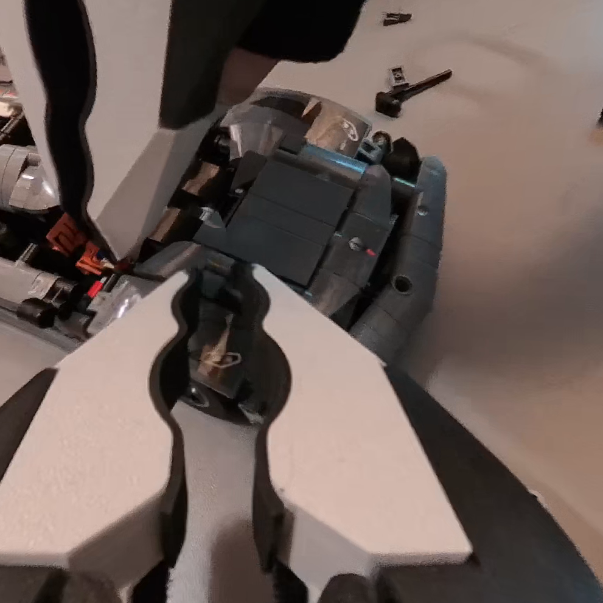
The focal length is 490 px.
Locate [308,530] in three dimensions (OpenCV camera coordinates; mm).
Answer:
(0, 31, 67)

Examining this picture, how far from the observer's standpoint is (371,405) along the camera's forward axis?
0.088m

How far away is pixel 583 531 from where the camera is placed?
0.492ft

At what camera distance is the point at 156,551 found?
68mm

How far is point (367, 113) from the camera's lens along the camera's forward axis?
0.264 metres

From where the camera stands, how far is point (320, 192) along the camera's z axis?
0.560ft

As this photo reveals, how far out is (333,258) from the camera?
0.162m

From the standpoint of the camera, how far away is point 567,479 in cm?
15.8

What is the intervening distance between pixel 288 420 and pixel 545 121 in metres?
0.216

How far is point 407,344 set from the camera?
0.188 m

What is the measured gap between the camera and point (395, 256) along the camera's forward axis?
0.175m

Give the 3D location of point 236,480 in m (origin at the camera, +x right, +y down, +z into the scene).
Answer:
(-0.024, 0.063, 0.167)

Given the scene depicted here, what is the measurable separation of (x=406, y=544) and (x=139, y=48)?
0.094 m

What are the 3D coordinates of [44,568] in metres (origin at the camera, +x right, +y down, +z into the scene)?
(-0.033, 0.034, 0.056)
